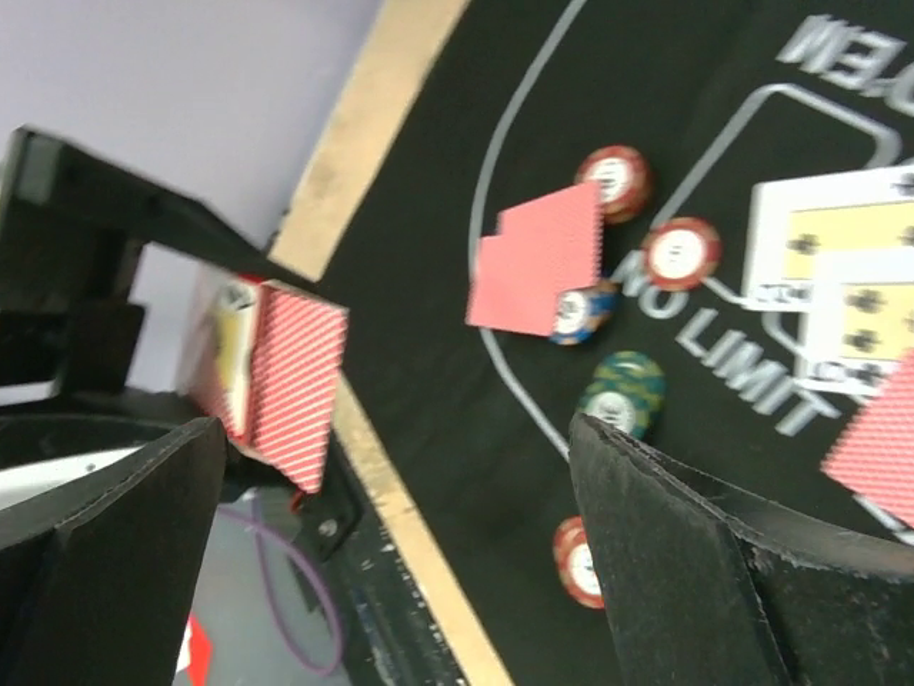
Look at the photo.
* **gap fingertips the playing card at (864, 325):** 24 cm
